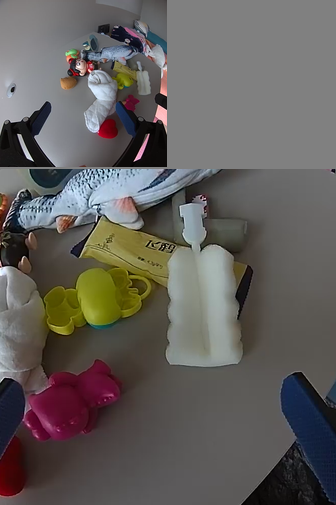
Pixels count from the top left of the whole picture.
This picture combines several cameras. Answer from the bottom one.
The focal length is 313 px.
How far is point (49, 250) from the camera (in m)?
0.295
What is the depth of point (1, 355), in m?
0.194
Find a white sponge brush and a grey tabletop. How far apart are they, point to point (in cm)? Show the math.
White sponge brush: at (206, 299), depth ≈ 20.3 cm
Grey tabletop: at (304, 233), depth ≈ 25.7 cm
Difference in the image plane ≈ 11.8 cm
Depth difference = 25.7 - 20.3 = 5.4 cm
Straight-line distance = √(difference in the image plane² + depth difference²) = √(11.8² + 5.4²) = 13.0 cm
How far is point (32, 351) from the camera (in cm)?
20.6
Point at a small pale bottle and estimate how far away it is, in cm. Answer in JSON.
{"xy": [225, 231], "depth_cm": 23.7}
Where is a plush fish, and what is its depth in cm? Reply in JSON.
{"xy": [135, 172], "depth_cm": 25.1}
